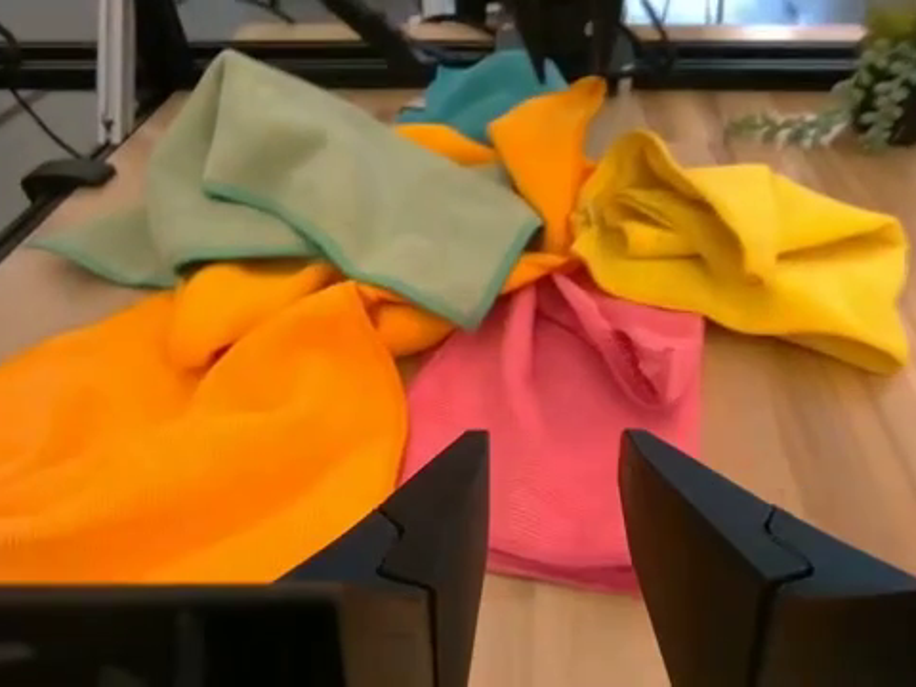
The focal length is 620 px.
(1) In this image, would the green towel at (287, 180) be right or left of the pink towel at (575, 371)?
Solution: Left
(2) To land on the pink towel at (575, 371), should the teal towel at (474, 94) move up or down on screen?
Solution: Down
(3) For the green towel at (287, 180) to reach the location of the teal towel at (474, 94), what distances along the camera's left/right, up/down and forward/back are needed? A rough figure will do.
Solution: 95 millimetres to the right, then 112 millimetres up, then 158 millimetres forward
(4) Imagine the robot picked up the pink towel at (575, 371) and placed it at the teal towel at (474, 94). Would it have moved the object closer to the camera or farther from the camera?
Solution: Farther
